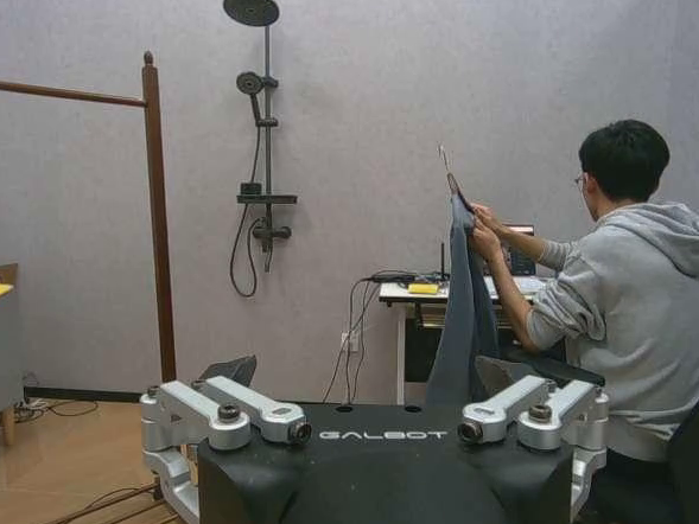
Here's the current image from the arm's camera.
### What is the Euclidean distance between the point at <636, 266> and the garment @ <464, 315>? If it isn't there, say "can't see it".
0.39 m.

### Given 3 m, is the point at <396, 110> nearer the camera than that?
Yes.

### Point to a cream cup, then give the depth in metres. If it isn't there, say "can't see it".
can't see it

### Locate the seated person and estimate the distance from the camera (metres). If it isn't there, say "can't see it".
<629, 302>, 1.05 m

